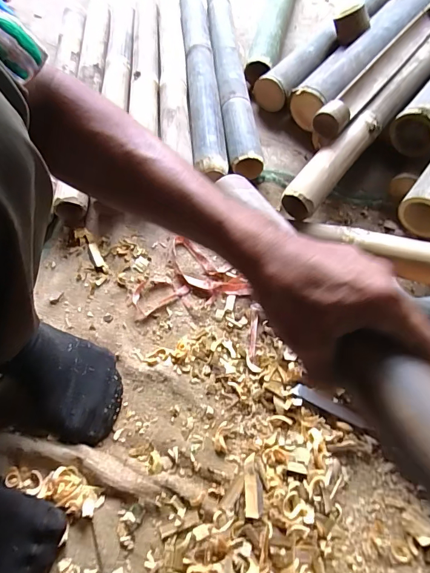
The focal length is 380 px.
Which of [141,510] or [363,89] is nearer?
[141,510]

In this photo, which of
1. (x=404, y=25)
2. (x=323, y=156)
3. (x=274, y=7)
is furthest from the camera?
(x=274, y=7)

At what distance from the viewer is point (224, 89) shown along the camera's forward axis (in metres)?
0.74

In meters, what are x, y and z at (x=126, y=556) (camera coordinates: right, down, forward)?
(-0.100, 0.302, 0.467)

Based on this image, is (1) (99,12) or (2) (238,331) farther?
(1) (99,12)

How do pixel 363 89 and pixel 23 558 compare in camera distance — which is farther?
pixel 363 89

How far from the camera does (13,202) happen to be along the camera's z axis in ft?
0.64

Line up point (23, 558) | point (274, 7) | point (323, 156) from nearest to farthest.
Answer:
1. point (23, 558)
2. point (323, 156)
3. point (274, 7)

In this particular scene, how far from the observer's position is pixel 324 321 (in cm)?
25.7

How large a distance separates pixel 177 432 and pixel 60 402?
15.5 cm

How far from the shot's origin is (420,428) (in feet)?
0.75

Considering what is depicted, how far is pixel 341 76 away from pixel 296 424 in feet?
1.86

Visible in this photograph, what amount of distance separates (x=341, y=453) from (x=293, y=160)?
1.658 feet

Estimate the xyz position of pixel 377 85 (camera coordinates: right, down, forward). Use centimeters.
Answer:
(28.7, -35.5, 63.7)

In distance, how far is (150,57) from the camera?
794 mm

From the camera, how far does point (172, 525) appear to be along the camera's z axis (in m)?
0.48

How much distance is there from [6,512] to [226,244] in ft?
1.35

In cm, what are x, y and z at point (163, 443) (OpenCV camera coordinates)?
(-6.6, 19.9, 51.8)

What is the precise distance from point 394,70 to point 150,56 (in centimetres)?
50.5

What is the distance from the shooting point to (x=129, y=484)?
0.49 metres

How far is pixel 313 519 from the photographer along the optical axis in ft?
1.51

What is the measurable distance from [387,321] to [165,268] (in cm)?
42.5

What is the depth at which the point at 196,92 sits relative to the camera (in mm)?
742
